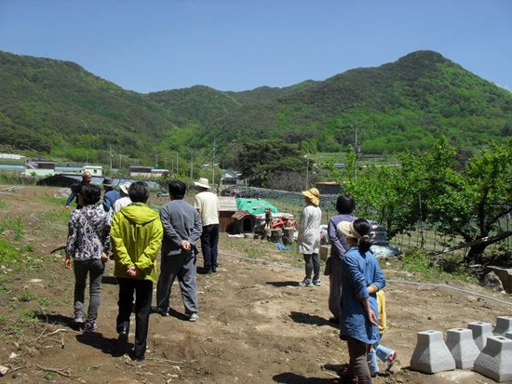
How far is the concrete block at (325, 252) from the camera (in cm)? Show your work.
Edge pixels: (324, 245), (324, 261)
Real span ≈ 38.8 cm
Apparent span = 261 - 245 = 16 px
Focal length ≈ 480 px
Depth = focal length · real span / apparent span = 480 · 38.8 / 16 = 1164.0 cm
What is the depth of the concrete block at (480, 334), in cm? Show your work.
Edge pixels: (480, 321), (480, 351)
Real span ≈ 32.6 cm
Apparent span = 351 - 321 = 30 px
Depth = focal length · real span / apparent span = 480 · 32.6 / 30 = 521.6 cm
